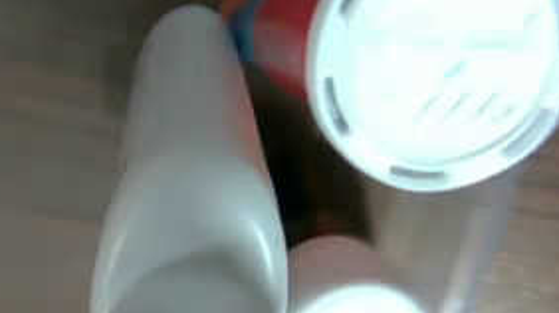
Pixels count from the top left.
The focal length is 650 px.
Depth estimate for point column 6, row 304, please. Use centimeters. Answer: 23.2
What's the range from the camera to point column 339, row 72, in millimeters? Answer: 85
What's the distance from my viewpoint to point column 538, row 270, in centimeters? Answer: 26.2
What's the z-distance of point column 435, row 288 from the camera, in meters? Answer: 0.258
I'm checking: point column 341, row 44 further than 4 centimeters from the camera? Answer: yes
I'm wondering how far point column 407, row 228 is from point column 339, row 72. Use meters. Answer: 0.173
